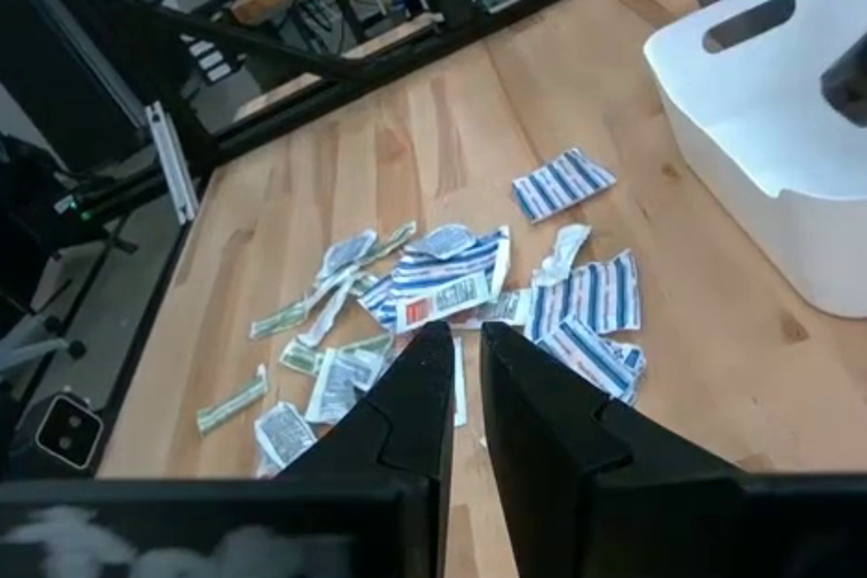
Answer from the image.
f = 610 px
With the gripper opened to 9 centimeters, will the blue-striped packet at (569, 179) fit between the fingers?
Yep.
Give the depth of the blue-striped packet at (569, 179) relative to the camera. [cm]
Looks like 43.5 centimeters.
